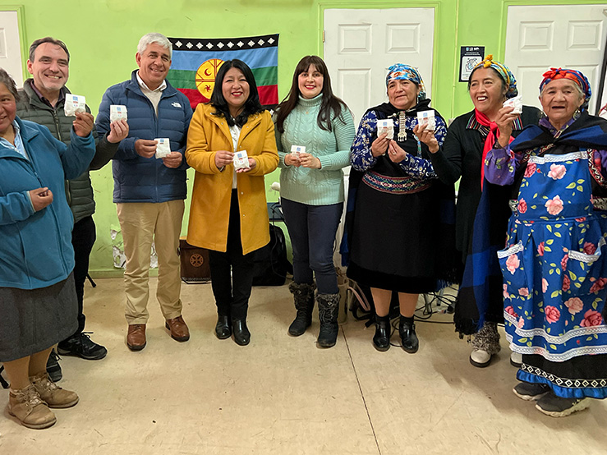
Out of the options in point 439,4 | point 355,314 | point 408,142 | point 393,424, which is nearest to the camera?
point 393,424

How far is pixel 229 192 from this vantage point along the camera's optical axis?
9.27 feet

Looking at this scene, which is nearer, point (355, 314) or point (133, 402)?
point (133, 402)

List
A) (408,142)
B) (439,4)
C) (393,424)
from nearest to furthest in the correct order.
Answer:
(393,424) → (408,142) → (439,4)

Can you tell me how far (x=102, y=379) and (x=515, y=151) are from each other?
2404mm

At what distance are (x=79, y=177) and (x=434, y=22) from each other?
10.6ft

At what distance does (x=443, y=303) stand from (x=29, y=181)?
9.40ft

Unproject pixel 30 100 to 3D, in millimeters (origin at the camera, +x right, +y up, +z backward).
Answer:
(-1407, 655, -2496)

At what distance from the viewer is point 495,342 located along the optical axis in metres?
2.86

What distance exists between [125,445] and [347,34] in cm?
361

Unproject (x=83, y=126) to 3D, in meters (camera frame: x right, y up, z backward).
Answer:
(-1.03, 0.47, -2.26)

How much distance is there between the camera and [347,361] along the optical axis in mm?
2872

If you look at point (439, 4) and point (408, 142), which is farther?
point (439, 4)

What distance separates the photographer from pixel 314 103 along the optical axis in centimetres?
292

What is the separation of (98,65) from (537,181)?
12.1 ft

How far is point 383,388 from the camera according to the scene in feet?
8.49

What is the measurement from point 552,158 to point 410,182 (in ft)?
2.41

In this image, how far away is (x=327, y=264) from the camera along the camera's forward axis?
3003 millimetres

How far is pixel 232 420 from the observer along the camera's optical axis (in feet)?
7.53

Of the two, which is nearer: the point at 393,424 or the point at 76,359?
the point at 393,424

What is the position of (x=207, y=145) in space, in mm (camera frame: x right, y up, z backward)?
(-553, 469, -2813)

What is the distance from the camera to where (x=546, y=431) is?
2234 mm

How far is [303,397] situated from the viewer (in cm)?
249
